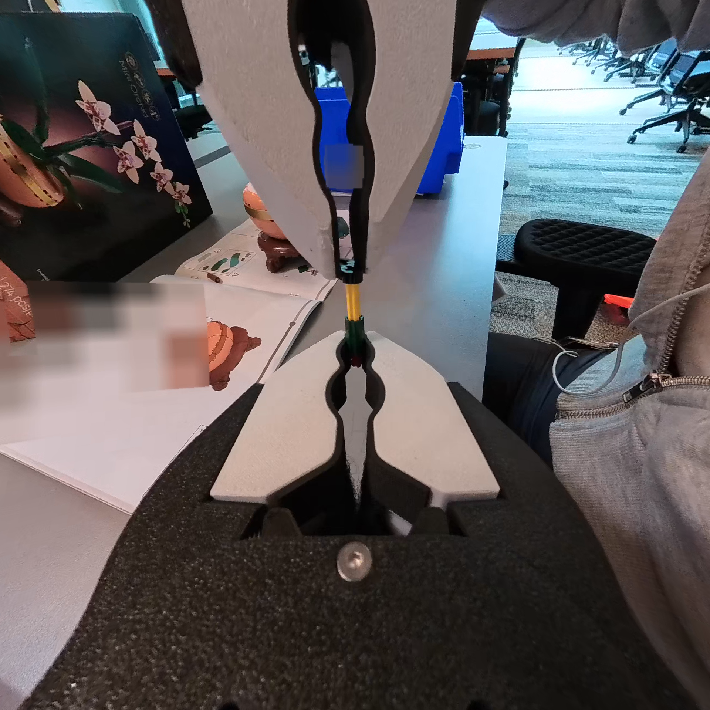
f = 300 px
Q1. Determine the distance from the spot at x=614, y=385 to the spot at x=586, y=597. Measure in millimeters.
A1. 212 mm.

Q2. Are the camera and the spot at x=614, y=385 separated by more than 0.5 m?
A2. No.

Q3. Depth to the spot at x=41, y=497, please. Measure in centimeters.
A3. 16.7 cm.

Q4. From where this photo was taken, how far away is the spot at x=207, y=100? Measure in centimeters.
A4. 7.0 cm.

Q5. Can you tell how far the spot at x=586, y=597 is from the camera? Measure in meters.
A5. 0.048 m.

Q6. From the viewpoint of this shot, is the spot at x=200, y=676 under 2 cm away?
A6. No.

